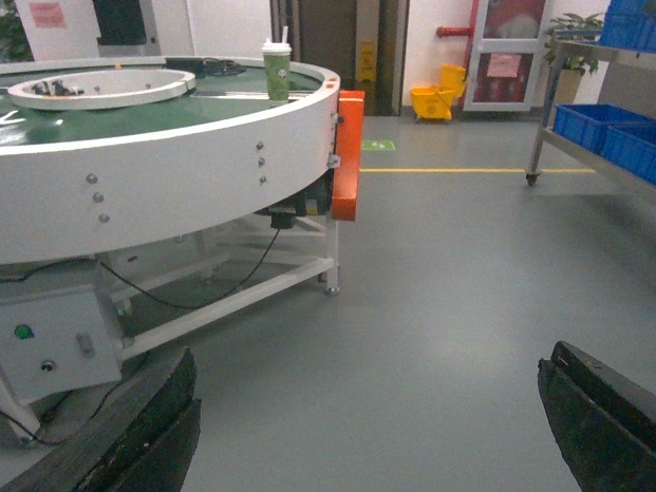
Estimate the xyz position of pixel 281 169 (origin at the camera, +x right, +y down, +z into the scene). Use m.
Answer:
(-0.127, -0.210, 1.181)

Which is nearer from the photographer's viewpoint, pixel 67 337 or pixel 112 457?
pixel 112 457

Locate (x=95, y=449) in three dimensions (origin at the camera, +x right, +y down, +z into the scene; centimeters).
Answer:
(-3.7, 3.2, 6.7)

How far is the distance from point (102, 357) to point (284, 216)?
73.3cm

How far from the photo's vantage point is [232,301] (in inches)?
60.49

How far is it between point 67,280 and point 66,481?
1.207 metres

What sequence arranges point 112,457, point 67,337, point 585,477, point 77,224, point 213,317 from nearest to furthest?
point 112,457 → point 585,477 → point 77,224 → point 67,337 → point 213,317

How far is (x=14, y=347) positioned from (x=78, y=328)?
0.148 meters

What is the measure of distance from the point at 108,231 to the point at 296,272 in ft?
2.769

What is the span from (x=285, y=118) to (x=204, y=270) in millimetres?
1001

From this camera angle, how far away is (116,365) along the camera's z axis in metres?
1.209

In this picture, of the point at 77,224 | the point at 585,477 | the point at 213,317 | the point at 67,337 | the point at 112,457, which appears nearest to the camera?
the point at 112,457

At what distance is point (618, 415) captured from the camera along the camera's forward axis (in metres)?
0.075

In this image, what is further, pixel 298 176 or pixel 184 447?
pixel 298 176

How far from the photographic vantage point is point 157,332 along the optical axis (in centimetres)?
138.8

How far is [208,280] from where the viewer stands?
1931 millimetres

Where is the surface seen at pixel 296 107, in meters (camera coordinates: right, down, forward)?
(-0.087, -0.382, 1.184)

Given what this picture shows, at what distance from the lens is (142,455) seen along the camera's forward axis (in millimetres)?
77

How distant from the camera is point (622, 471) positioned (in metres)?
0.076

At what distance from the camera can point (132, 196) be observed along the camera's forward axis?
0.944 m

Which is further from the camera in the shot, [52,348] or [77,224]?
[52,348]

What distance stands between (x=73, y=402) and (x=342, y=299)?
1032 millimetres

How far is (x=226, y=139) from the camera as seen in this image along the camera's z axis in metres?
1.019
